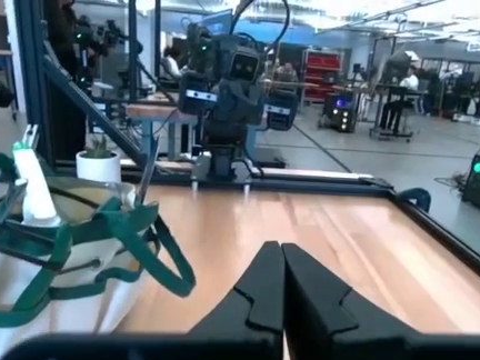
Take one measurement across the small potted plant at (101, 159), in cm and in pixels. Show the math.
Real size ≈ 7.0 cm
Edges: (77, 159), (119, 159)
Apparent size = 119 - 77 = 42 px
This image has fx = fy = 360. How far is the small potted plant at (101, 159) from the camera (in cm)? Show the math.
Distance from the camera = focal length · real size / apparent size = 360 · 7.0 / 42 = 60.0 cm
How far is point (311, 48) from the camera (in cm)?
483.0
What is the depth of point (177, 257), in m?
0.319
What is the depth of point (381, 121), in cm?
496.3
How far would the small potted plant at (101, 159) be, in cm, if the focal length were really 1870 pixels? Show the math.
Distance from the camera = focal length · real size / apparent size = 1870 · 7.0 / 42 = 311.7 cm
